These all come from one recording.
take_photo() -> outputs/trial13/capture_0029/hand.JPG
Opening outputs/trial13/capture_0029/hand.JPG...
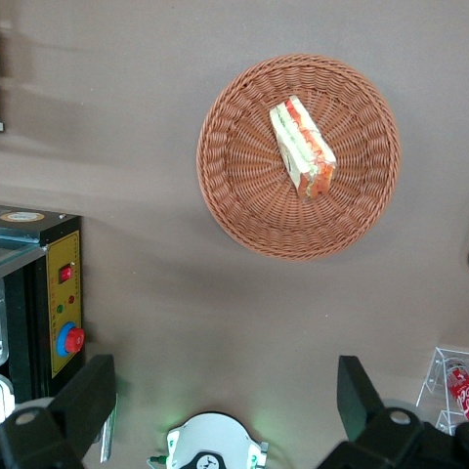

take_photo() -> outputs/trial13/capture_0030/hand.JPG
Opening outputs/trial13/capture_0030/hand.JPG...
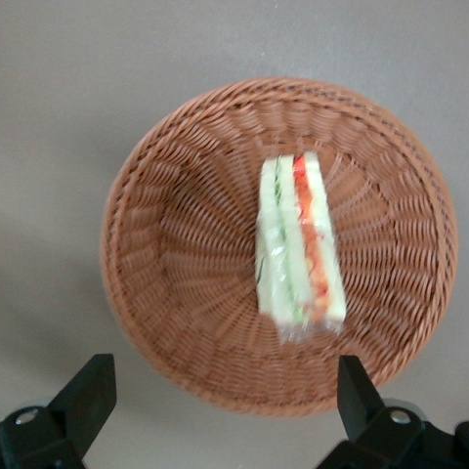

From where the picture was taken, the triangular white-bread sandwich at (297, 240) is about 266 mm away.
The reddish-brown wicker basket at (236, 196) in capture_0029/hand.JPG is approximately 291 mm in width.
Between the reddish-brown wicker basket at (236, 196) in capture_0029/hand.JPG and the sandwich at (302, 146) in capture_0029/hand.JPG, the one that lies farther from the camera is the reddish-brown wicker basket.
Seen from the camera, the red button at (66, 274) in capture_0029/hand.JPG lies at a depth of 615 mm.
